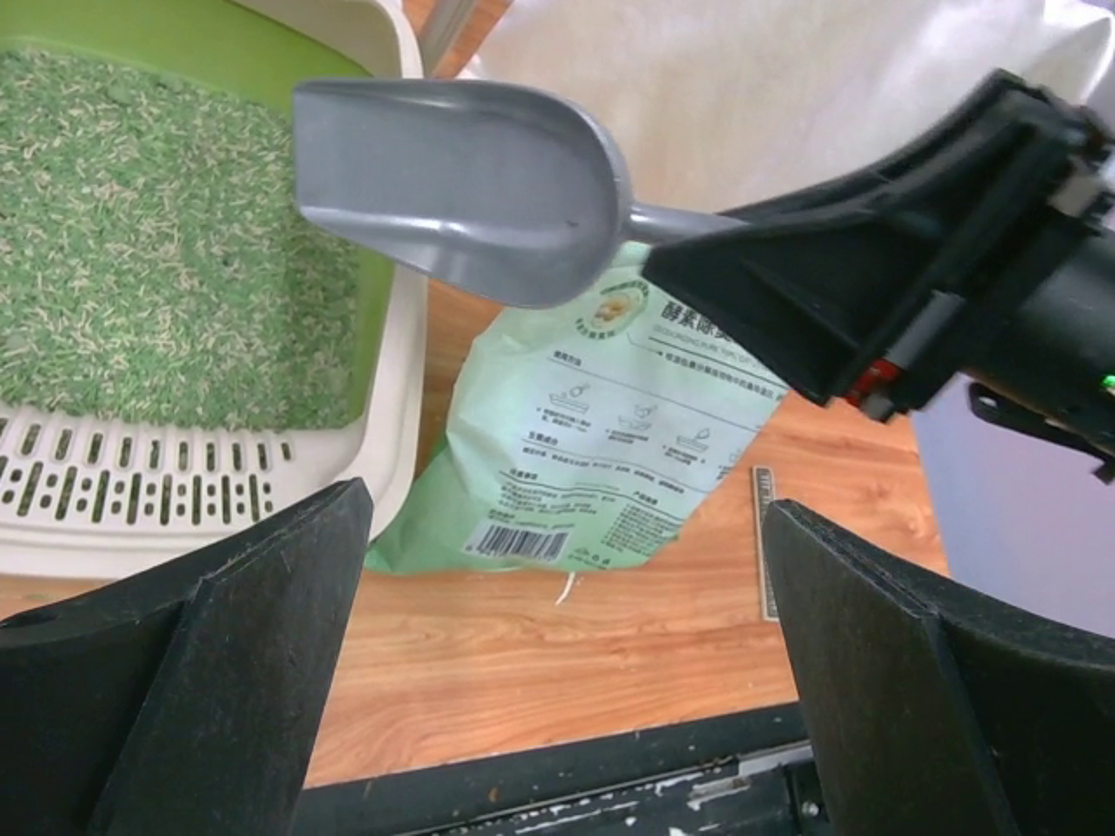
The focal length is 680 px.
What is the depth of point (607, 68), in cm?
55.2
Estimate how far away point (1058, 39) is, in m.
0.373
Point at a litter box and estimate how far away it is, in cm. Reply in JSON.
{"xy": [101, 497], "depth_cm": 30.9}
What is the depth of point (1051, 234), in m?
0.172
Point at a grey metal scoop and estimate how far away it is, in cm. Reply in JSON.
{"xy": [485, 183], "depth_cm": 26.5}
